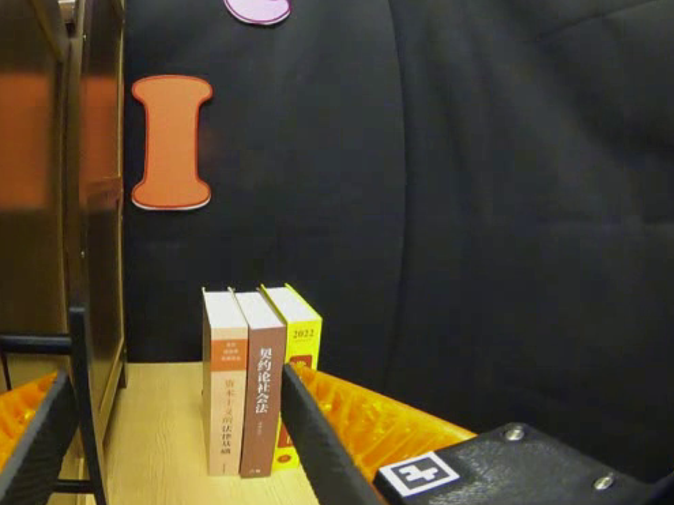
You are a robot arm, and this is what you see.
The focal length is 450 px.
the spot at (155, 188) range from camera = 853 mm
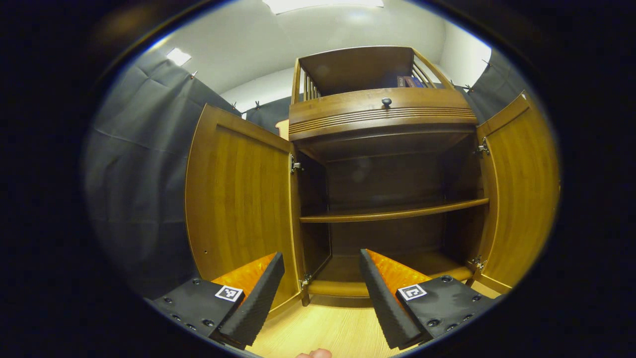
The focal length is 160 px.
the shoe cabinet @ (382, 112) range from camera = 345 mm
